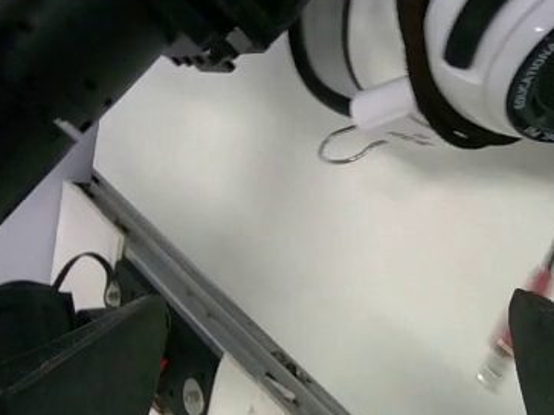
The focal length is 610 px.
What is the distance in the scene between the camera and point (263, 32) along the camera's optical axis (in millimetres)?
233

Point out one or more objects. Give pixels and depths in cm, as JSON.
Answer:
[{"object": "grey strip", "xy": [296, 385], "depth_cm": 37.1}]

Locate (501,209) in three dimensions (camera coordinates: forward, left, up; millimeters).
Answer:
(251, -97, -1)

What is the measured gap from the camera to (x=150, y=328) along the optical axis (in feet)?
0.468

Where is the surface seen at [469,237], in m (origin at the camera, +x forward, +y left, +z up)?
(0.265, -0.087, -0.013)

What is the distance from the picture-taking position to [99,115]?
0.817 feet

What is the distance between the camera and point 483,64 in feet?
0.534

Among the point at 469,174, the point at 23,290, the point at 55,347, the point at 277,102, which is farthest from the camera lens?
the point at 23,290

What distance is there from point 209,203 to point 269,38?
0.245 m

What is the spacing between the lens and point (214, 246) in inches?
18.24

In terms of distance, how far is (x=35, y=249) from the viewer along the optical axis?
0.752 meters

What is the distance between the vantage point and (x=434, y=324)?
28.2 centimetres

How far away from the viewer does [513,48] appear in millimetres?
154

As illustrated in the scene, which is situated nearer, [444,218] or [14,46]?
[14,46]

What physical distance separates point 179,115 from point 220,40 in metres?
0.284

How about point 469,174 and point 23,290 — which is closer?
point 469,174

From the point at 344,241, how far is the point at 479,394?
11.6 centimetres

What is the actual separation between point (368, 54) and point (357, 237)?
98 mm
